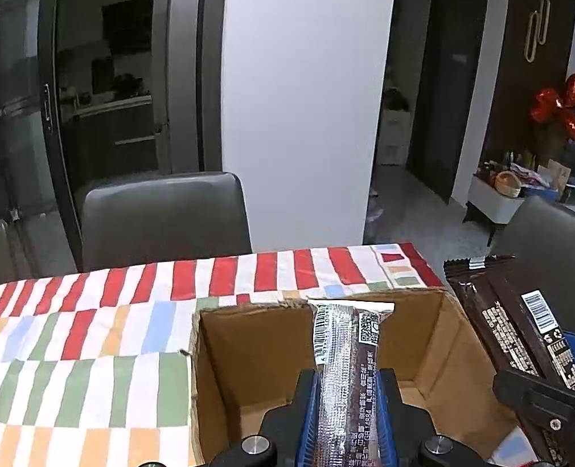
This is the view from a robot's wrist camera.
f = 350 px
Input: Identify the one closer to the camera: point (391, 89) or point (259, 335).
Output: point (259, 335)
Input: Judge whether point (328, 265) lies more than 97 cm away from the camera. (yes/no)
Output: No
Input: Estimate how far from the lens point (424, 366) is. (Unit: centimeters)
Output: 33.5
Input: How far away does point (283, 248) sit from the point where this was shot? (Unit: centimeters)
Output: 152.0
